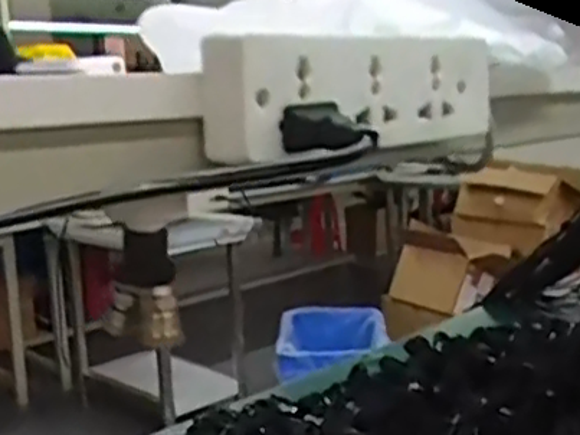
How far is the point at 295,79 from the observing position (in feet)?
1.058

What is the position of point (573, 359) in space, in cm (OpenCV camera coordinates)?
(34.6, 17.3, 99.7)

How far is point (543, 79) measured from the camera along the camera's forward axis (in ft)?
1.577

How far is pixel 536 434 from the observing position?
0.839 m

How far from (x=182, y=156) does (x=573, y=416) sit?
67.5 cm

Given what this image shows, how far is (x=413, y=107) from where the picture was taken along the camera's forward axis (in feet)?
1.217

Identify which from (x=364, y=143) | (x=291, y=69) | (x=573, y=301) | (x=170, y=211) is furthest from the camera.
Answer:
(x=573, y=301)

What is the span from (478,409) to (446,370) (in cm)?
9.2

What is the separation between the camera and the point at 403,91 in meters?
0.365

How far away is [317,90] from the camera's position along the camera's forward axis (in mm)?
329

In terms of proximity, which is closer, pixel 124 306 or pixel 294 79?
pixel 294 79

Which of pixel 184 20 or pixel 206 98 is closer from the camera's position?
pixel 206 98

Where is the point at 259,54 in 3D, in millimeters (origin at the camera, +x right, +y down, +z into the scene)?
(-11, -61, 304)

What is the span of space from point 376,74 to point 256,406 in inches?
28.60

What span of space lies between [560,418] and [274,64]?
676 millimetres

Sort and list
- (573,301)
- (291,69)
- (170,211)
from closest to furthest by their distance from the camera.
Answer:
1. (291,69)
2. (170,211)
3. (573,301)

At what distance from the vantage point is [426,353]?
1081mm

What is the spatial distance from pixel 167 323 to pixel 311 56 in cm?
18.6

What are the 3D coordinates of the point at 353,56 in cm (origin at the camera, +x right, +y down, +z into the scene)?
(2.7, -6.8, 34.6)

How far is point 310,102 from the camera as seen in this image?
0.327 m

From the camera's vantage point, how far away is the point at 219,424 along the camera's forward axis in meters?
1.019

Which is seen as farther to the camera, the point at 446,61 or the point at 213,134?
the point at 446,61

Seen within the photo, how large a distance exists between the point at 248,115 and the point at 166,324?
17.6 centimetres
